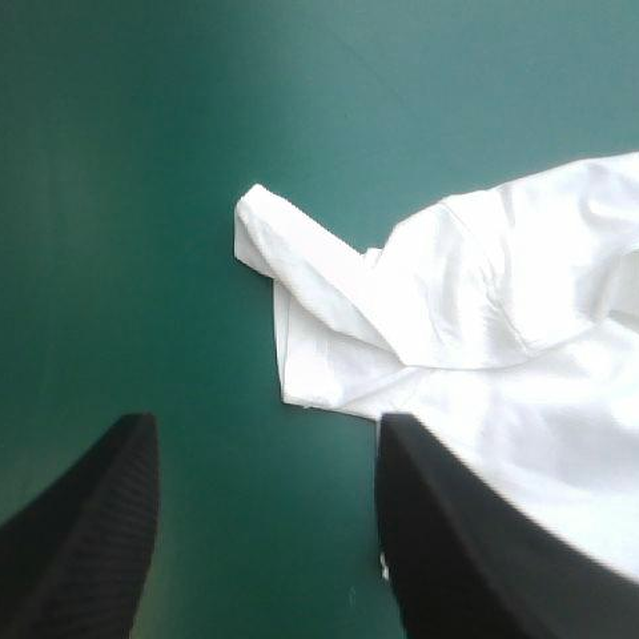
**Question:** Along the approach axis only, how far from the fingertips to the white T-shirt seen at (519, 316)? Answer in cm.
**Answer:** 22.5 centimeters

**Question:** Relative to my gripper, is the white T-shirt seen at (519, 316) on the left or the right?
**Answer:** right

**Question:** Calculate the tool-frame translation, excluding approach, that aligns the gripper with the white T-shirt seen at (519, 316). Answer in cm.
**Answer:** right 13.7 centimeters; down 6.9 centimeters

